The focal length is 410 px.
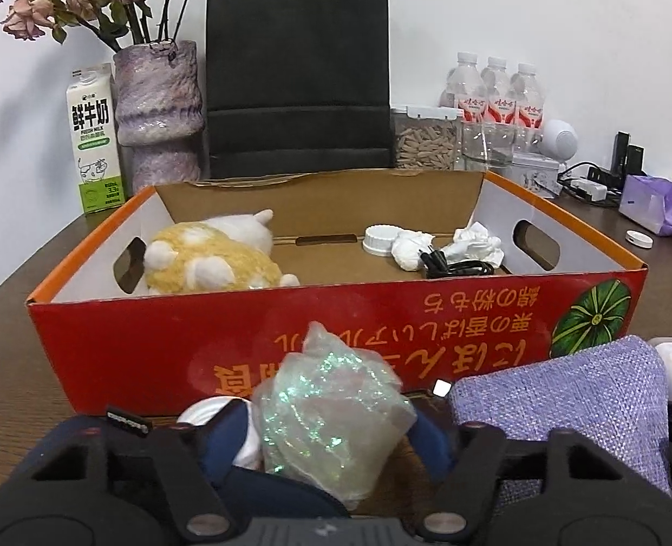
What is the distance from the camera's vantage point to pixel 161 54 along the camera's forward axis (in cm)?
46.9

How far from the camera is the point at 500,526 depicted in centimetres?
5.4

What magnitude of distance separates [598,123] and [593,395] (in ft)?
2.704

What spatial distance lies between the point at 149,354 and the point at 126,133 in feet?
1.555

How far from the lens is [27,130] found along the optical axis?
57.2 cm

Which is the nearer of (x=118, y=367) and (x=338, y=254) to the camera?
(x=118, y=367)

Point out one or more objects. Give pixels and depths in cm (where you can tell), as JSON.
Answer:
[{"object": "crumpled iridescent plastic wrapper", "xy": [331, 421], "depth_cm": 12.6}, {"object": "red cardboard box", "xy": [222, 345], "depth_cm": 16.8}, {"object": "yellow-and-white plush toy", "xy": [211, 258], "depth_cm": 23.6}, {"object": "purple woven pouch", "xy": [569, 394], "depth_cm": 13.7}, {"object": "black cable", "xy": [455, 269]}, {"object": "black paper bag", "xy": [298, 70], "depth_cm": 51.7}]

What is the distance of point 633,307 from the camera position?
0.641 feet

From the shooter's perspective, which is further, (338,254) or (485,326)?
(338,254)

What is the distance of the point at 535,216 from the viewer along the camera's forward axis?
0.307m

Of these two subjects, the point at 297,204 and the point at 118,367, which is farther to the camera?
the point at 297,204

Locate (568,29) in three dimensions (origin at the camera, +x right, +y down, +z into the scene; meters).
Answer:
(0.465, -0.501, 0.604)

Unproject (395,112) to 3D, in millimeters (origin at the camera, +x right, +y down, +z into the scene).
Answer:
(87, -236, 557)

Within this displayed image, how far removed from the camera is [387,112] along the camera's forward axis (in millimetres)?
549

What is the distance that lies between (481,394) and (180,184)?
32.0cm

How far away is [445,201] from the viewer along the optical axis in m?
0.399

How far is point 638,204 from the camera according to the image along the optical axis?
1.684ft

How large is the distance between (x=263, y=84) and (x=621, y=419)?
555mm
